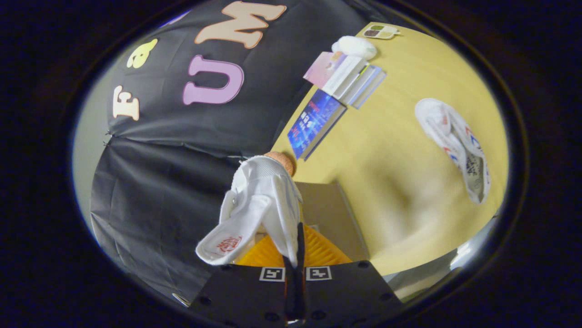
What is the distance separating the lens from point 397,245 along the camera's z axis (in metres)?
0.224

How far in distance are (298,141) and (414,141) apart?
1.381 ft

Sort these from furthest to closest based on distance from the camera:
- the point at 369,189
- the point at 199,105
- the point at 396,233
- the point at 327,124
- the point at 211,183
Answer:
1. the point at 211,183
2. the point at 199,105
3. the point at 327,124
4. the point at 369,189
5. the point at 396,233

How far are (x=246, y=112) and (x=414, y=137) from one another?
2.696 ft

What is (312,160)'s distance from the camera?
0.544m

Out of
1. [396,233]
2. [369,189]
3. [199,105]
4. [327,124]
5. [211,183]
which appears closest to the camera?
[396,233]

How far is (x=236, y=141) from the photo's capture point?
927 millimetres

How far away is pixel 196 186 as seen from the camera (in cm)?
75.6

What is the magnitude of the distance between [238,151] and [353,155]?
0.830 metres

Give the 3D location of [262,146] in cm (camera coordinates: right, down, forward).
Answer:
(-22.5, -18.9, 101.1)

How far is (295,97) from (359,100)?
50.5 centimetres

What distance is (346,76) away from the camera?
12.18 inches

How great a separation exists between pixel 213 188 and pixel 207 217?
21.3 centimetres

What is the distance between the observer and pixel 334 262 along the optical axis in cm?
7.8

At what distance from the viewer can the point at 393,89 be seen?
0.929 ft

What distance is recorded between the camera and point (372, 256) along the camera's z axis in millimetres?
262

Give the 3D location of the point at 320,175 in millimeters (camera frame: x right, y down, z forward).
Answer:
(85, 21, 495)

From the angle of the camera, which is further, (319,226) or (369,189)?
(369,189)

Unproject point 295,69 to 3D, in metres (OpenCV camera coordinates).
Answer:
(0.005, -0.600, 0.609)

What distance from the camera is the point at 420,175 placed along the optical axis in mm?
226

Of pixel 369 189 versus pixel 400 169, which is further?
pixel 369 189

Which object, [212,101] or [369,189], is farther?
[212,101]

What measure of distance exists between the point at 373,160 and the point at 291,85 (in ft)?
2.143
